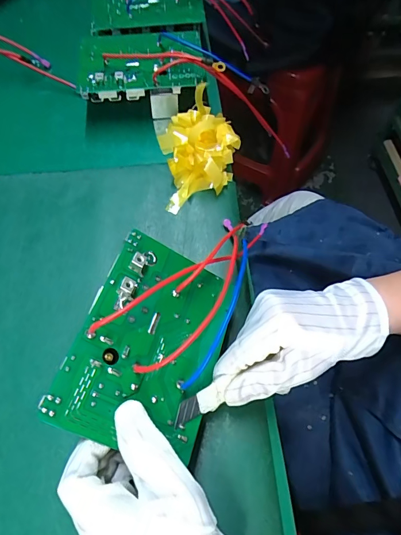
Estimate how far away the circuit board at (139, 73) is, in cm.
46.3
